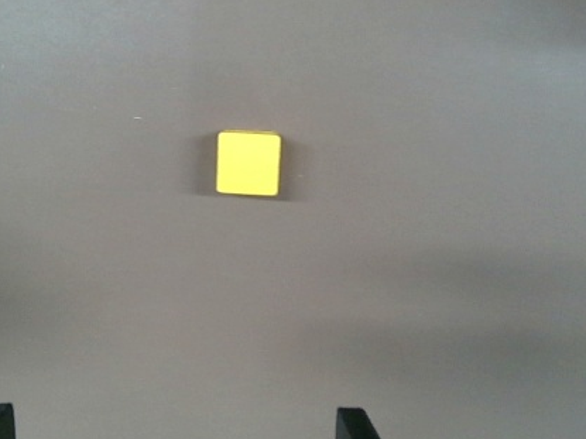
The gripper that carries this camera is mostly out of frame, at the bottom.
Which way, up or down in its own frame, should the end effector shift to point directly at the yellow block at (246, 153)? up
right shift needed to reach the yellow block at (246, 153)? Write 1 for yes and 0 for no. 1
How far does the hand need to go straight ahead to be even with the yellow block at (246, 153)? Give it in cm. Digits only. 28.4
